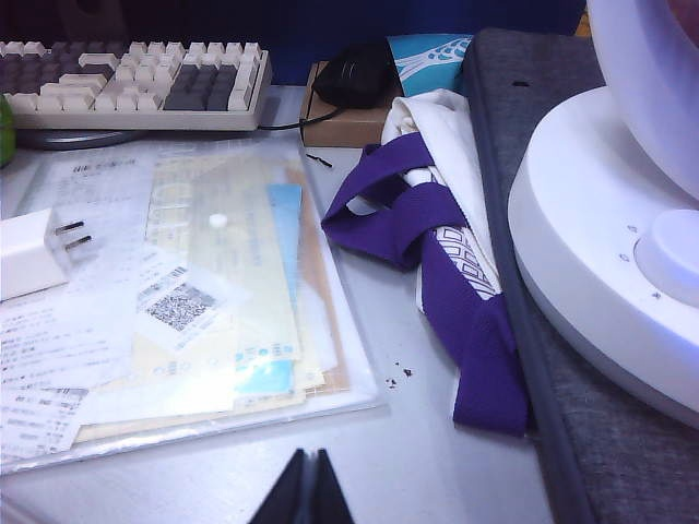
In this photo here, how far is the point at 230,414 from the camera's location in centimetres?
23.8

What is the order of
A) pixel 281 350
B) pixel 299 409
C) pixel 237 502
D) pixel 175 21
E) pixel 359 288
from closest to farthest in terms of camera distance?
pixel 237 502 → pixel 299 409 → pixel 281 350 → pixel 359 288 → pixel 175 21

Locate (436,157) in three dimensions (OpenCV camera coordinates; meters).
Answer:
(0.053, -0.068, 0.329)

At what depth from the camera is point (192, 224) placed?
0.360 m

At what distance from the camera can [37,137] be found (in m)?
0.441

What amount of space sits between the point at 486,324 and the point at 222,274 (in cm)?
16.9

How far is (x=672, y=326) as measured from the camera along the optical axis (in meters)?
0.169

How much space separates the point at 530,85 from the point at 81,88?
0.400 metres

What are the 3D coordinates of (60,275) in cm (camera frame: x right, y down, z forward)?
(-17.8, 0.9, 30.1)

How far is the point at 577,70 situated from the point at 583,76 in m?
0.013

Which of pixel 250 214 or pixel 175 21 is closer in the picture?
pixel 250 214

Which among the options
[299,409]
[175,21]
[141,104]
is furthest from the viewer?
[175,21]

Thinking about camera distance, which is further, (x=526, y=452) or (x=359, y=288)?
(x=359, y=288)

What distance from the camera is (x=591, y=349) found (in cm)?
19.0

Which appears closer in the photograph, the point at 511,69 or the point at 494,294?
the point at 494,294

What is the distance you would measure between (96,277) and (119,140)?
0.194 meters

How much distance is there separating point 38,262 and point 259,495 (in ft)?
0.622

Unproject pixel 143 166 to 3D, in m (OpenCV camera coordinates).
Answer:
(-0.182, -0.081, 0.428)

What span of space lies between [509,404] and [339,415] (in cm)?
8.0

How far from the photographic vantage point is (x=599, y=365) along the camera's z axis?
193 millimetres

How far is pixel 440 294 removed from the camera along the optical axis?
10.53 inches

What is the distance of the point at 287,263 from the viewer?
12.89 inches

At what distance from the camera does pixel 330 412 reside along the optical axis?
0.241 m
